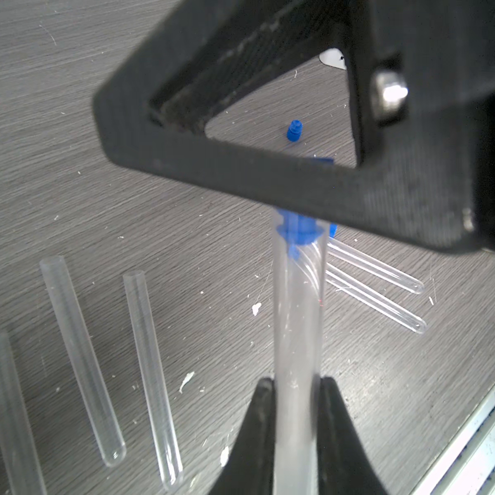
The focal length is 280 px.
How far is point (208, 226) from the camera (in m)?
0.26
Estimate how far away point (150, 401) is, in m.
0.21
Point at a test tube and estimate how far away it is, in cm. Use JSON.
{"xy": [107, 430], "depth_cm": 20.0}
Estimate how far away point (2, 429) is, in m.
0.19
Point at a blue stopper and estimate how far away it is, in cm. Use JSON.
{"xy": [293, 131], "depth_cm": 30.8}
